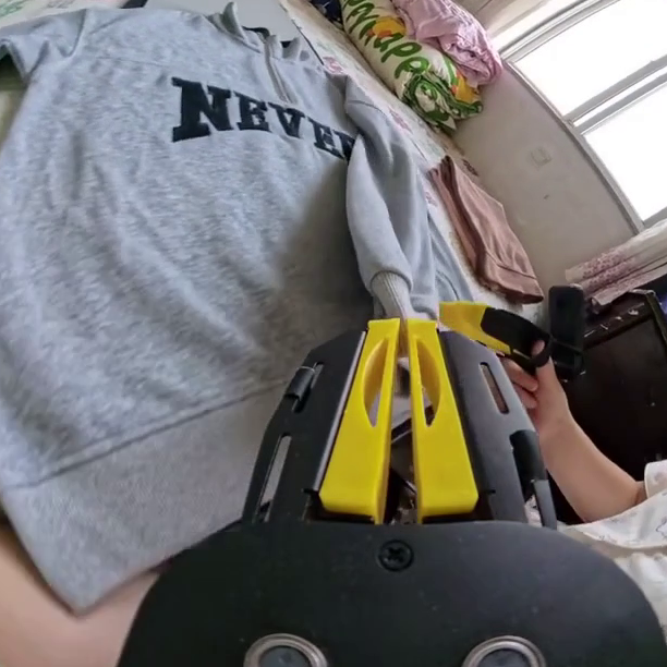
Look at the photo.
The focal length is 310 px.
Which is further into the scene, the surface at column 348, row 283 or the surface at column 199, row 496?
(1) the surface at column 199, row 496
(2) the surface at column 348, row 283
(2) the surface at column 348, row 283
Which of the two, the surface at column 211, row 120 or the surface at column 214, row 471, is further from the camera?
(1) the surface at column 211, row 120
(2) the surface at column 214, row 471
(1) the surface at column 211, row 120
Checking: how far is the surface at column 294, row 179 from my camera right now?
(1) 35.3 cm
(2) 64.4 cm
(1) 35.3 cm
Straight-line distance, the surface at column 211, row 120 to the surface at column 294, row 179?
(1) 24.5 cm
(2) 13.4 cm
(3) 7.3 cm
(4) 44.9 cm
(2) 13.4 cm
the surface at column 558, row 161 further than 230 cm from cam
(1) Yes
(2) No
(2) No
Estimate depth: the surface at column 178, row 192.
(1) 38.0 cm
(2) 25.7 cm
(2) 25.7 cm
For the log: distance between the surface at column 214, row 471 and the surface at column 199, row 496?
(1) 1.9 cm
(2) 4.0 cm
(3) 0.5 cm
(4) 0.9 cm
(1) 1.9 cm
